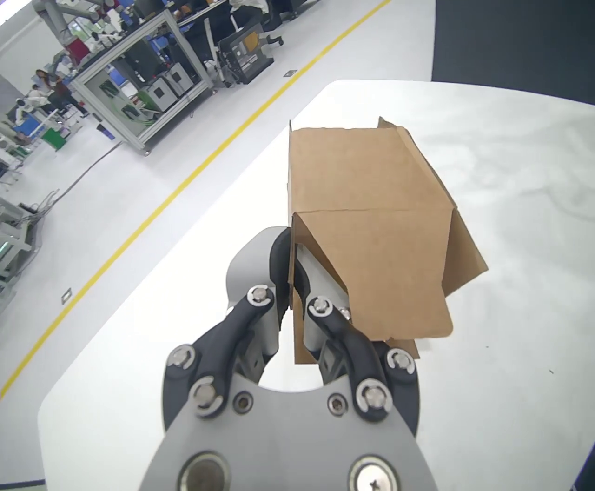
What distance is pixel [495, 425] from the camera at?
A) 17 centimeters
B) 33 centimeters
A
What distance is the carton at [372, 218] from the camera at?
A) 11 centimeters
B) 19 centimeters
A
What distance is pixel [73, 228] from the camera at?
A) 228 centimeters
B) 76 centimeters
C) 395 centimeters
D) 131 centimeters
A
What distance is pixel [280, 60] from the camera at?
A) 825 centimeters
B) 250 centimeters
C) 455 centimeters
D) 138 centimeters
B
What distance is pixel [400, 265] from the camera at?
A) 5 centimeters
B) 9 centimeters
B
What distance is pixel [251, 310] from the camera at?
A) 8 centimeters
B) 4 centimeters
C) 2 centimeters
A
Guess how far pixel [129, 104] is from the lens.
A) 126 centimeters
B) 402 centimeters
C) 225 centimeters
C
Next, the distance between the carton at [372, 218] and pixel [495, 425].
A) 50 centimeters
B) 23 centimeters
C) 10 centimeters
B
